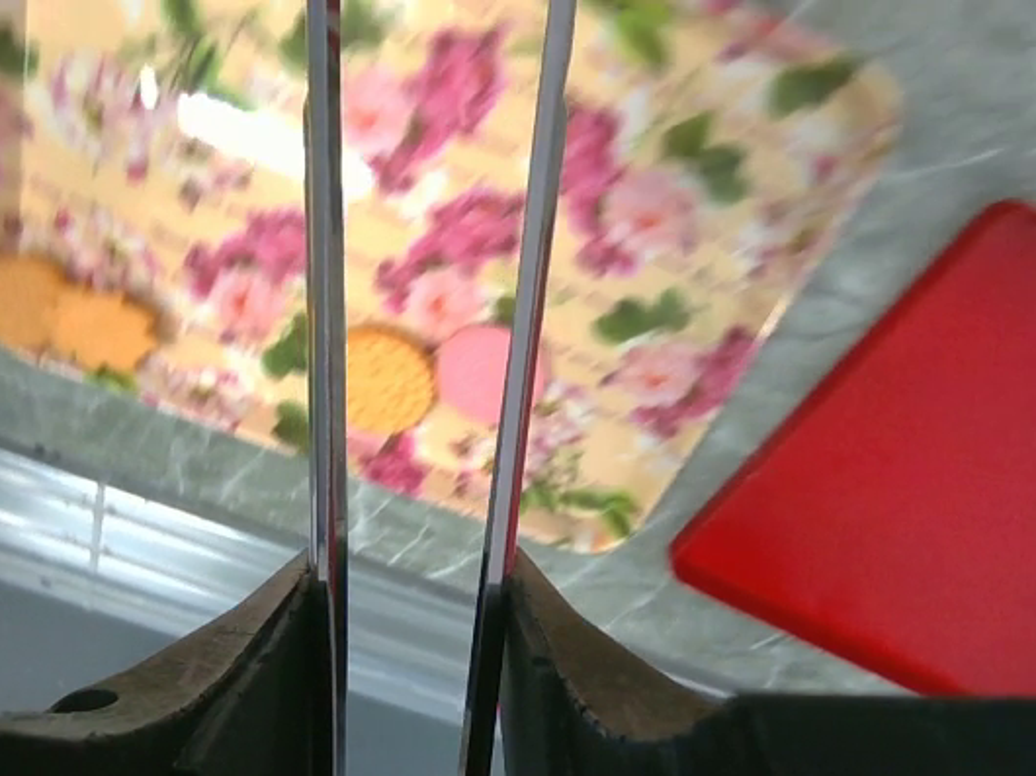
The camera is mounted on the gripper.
[request] Which direction on screen, down or up, brings the golden embossed cookie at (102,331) to the tray at (137,131)?
[reply] up
[request] Considering only width, is the golden embossed cookie narrow enough to pass between fingers opened to 2.6 cm? True or false?
[reply] false
[request] left or right: which way should the tray at (137,131) move to be centred horizontally in the shot?
[reply] right
